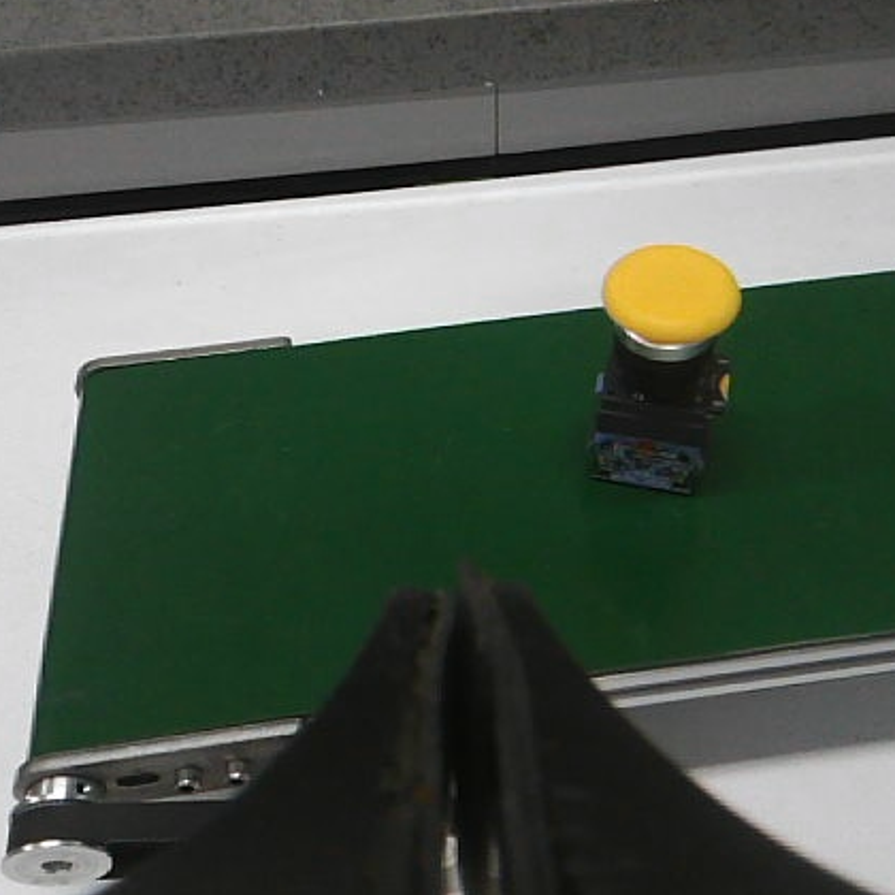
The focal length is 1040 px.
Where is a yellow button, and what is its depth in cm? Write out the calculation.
Location: (668, 293)
Edges: (604, 295), (740, 295)
Size in the image = 740 - 604 = 136 px
Actual size ~ 3.7 cm
Depth = focal length * actual size / size in the image = 1040 * 3.7 / 136 = 28.3 cm
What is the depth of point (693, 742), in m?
0.338
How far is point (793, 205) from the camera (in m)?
0.544
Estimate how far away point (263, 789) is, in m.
0.075
